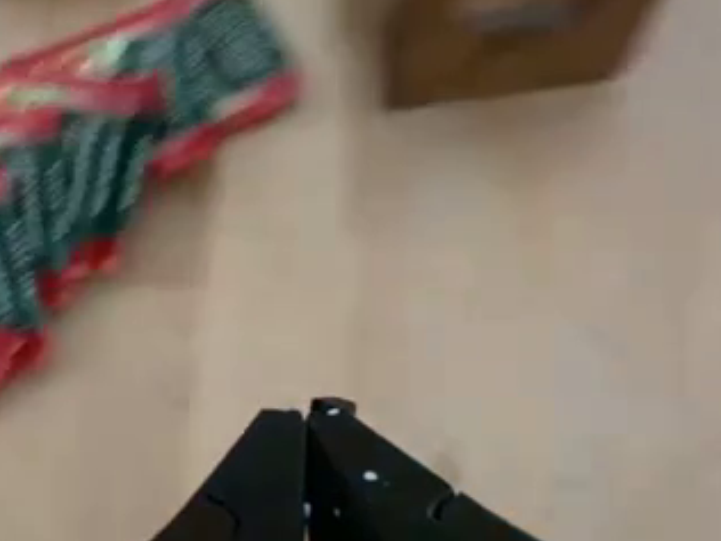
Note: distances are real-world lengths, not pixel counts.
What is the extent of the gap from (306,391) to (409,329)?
1.40 inches

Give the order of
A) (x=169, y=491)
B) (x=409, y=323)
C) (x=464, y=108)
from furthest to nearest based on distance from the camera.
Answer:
(x=464, y=108), (x=409, y=323), (x=169, y=491)

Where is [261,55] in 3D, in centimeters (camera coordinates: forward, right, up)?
(25.2, -3.4, 7.2)

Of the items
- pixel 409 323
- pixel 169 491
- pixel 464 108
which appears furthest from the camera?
pixel 464 108

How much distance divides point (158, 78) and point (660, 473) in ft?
0.619

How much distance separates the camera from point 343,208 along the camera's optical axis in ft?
0.789

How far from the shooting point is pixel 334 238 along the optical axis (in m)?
0.236

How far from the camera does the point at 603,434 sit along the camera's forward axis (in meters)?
0.214

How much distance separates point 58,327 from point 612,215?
6.85 inches

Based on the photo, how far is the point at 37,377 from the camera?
0.703 feet

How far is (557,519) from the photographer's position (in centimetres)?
20.4

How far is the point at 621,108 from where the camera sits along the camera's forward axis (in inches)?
10.16

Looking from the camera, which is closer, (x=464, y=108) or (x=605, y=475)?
(x=605, y=475)

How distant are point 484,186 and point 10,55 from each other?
17.9 centimetres

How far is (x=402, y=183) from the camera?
0.803ft

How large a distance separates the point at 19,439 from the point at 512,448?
5.59 inches

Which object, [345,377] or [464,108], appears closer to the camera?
[345,377]

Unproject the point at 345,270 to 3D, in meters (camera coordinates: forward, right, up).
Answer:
(0.232, -0.005, 0.000)

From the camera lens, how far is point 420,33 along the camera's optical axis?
0.227 metres

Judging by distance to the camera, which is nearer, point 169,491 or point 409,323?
point 169,491

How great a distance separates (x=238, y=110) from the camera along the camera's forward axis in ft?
0.799

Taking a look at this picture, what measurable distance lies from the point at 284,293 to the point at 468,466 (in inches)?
2.88

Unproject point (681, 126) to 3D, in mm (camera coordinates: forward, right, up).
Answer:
(255, 99, 45)
